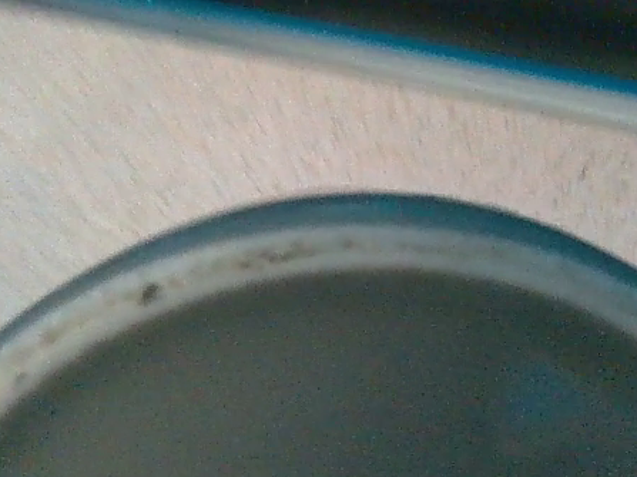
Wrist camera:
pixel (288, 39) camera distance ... 41 centimetres.
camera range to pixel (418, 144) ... 36 centimetres.
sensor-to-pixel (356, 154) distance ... 36 centimetres.
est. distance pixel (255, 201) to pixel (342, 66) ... 12 centimetres.
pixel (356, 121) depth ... 37 centimetres.
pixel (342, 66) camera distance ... 39 centimetres.
